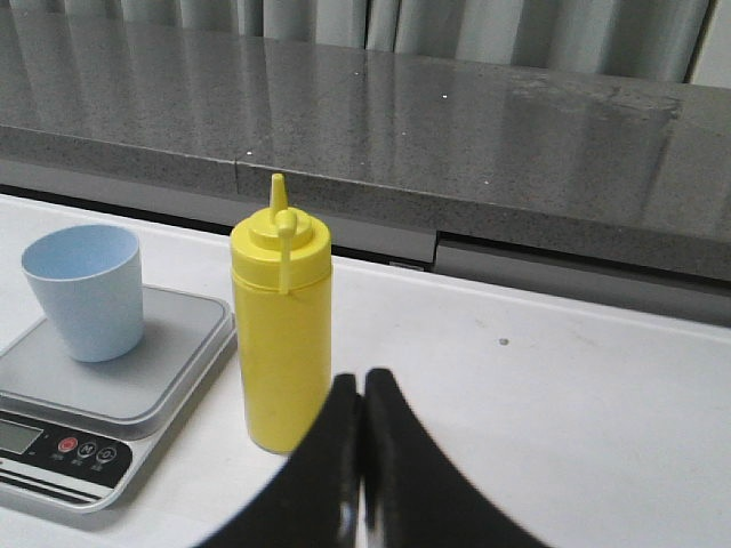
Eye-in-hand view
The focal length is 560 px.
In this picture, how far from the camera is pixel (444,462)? About 0.080 meters.
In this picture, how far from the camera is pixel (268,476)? About 0.385 meters.
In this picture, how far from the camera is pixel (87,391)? About 0.399 meters.
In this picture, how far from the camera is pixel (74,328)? About 0.395 meters.
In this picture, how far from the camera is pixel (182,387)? About 0.411 meters.
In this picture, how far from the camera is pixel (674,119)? About 0.804 meters.
